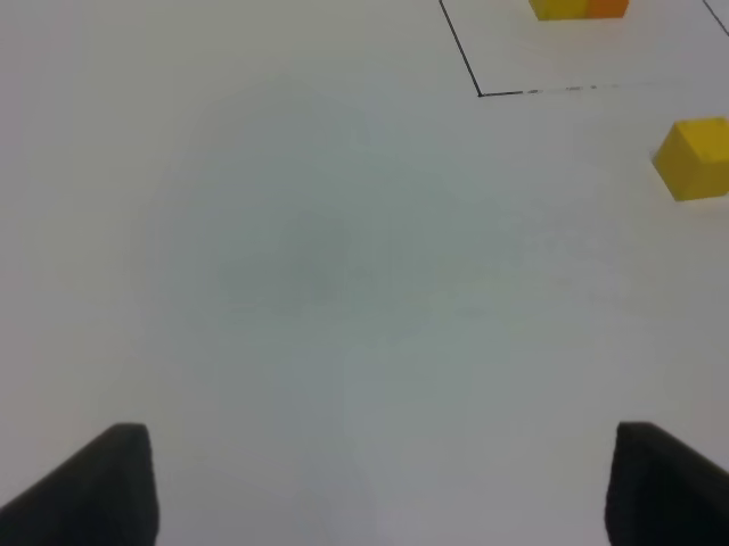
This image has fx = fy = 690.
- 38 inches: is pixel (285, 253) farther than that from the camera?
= No.
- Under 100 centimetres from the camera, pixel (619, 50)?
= Yes.
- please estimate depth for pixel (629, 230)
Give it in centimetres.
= 43.5
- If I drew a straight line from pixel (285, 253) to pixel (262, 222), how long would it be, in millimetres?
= 29
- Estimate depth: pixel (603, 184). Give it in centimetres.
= 45.7
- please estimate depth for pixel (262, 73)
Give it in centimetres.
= 51.5
